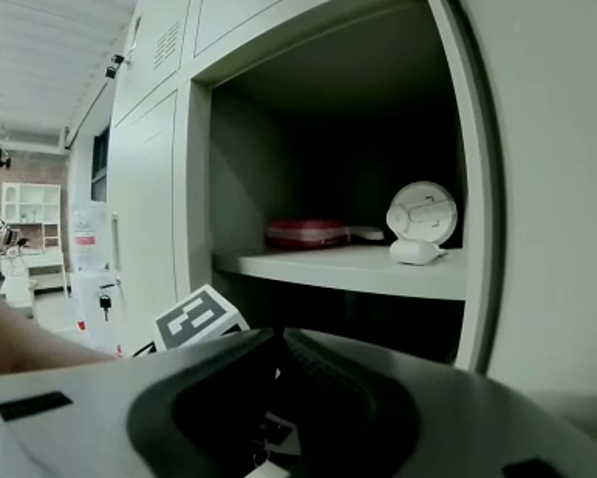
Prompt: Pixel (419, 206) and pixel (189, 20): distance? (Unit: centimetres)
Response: ~40.0 centimetres

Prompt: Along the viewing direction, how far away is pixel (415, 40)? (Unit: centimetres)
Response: The depth is 16.1 centimetres.

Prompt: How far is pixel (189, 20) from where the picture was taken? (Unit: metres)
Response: Around 0.214 metres.

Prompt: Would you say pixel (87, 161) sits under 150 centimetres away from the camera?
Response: No.

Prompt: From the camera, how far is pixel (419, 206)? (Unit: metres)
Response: It's roughly 0.289 metres from the lens.

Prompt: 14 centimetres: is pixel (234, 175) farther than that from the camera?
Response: Yes.

